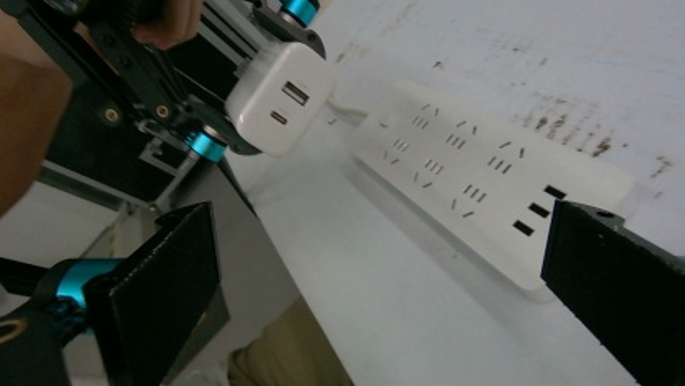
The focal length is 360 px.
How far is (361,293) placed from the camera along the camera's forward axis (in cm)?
29.6

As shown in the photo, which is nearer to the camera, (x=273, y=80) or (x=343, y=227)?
(x=273, y=80)

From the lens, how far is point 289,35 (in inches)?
6.18

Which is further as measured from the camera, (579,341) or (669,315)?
(579,341)

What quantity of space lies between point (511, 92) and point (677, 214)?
145 millimetres

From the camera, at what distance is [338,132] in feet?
1.347

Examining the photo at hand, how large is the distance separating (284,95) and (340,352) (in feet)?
0.710

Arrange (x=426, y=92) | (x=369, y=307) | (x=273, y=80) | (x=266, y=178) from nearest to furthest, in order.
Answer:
(x=273, y=80), (x=369, y=307), (x=426, y=92), (x=266, y=178)

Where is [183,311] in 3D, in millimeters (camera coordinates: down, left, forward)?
(27, 36, 79)

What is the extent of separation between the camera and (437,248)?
272mm

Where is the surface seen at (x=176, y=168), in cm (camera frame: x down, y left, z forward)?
(-15.5, 104.9, 224.1)

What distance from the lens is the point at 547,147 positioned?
0.740ft

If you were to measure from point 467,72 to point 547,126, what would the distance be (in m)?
0.101

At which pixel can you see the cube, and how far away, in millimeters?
(278, 100), 150 millimeters

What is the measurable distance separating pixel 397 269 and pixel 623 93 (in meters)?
0.201

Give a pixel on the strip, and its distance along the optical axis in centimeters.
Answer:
(486,176), 24.3 centimeters

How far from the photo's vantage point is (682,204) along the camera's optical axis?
0.195 metres

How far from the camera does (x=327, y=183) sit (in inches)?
15.16

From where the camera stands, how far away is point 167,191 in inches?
90.55
